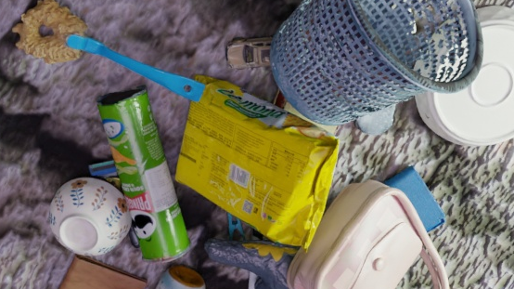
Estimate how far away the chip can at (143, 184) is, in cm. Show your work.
Opposite edges: (121, 91), (168, 261)
Actual span across the line of sight: about 23.9 cm
Span in the image = sqrt((168 - 121)^2 + (261 - 91)^2) = 176 px
Focal length: about 850 px
Depth = focal length * actual span / span in the image = 850 * 23.9 / 176 = 115.4 cm
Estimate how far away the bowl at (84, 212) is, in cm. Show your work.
Opposite edges: (47, 216), (131, 217)
Actual span across the line of sight: about 11.4 cm
Span in the image = sqrt((131 - 47)^2 + (217 - 216)^2) = 84 px
Depth = focal length * actual span / span in the image = 850 * 11.4 / 84 = 115.4 cm
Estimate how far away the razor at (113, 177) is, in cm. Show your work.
Opposite edges: (109, 159), (135, 248)
Actual span across the line of sight: about 12.9 cm
Span in the image = sqrt((135 - 109)^2 + (248 - 159)^2) = 93 px
Depth = focal length * actual span / span in the image = 850 * 12.9 / 93 = 117.9 cm
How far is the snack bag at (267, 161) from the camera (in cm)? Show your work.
Opposite edges: (184, 129), (326, 200)
Actual span across the line of sight: about 20.7 cm
Span in the image = sqrt((326 - 184)^2 + (200 - 129)^2) = 159 px
Depth = focal length * actual span / span in the image = 850 * 20.7 / 159 = 110.7 cm
